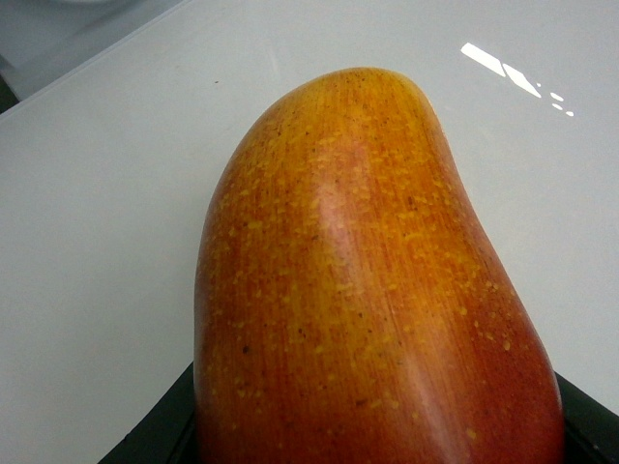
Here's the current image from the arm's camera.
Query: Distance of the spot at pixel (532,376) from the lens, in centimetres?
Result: 6.5 cm, roughly.
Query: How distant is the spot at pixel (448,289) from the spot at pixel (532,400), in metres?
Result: I'd say 0.025 m.
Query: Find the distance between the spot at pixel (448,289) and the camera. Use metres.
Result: The spot at pixel (448,289) sits about 0.059 m away.
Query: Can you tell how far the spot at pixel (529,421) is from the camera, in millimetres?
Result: Roughly 64 mm.
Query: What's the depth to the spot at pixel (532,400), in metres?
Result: Approximately 0.064 m.
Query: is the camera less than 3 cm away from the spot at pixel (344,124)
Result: Nope.
